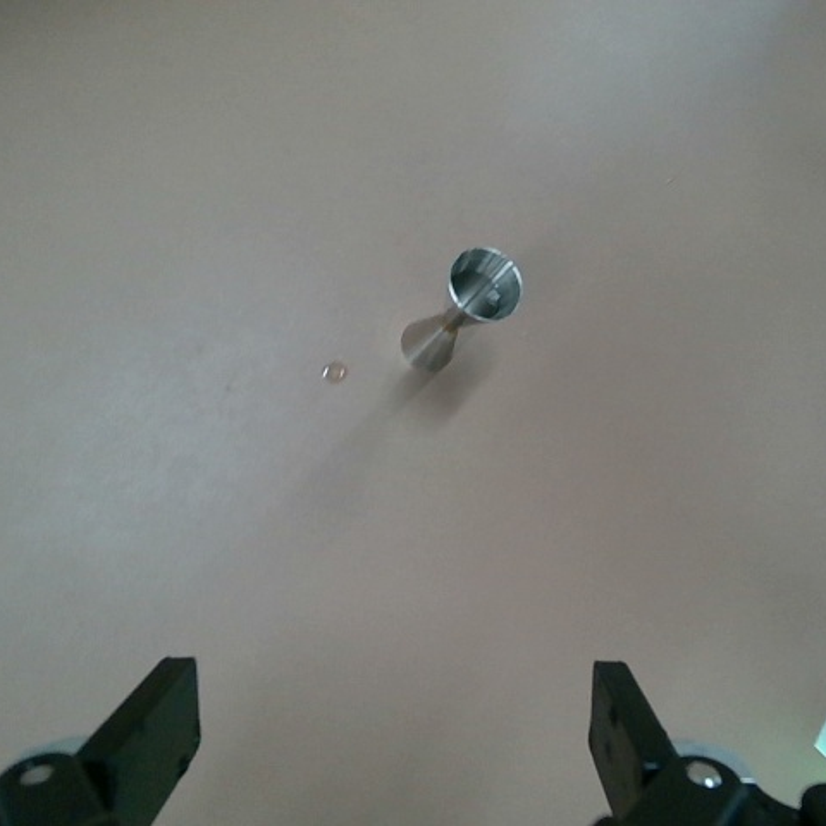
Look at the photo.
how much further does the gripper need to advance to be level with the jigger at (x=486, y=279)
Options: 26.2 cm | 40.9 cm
26.2 cm
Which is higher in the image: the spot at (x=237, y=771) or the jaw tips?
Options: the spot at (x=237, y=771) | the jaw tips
the jaw tips
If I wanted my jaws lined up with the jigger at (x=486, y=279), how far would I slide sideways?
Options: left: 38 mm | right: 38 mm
right: 38 mm
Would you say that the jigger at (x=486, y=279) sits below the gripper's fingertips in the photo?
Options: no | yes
no
